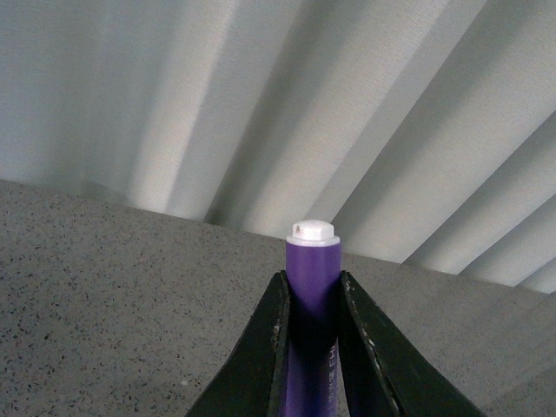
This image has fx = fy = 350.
what is distance of the point at (52, 288) to the camera
Use centimeters. Use a full sentence.
From the lens, the point at (52, 288) is about 25.9 cm away.
I want to know how far the point at (396, 56) is from the camera. Use centimeters. Use a full sentence.
The range from the camera to the point at (396, 56) is 30.5 cm.
Is the separation between the point at (182, 74) and the camera under 70 cm? (yes/no)
Yes.
What's the camera depth reading for the point at (195, 262)? Use centimeters. Use a full sentence.
From the lens, the point at (195, 262) is about 35.0 cm away.
Camera-to-point at (400, 175) range? Use centimeters. Use a full sentence.
Relative to the camera, the point at (400, 175) sits at a depth of 43.6 cm.
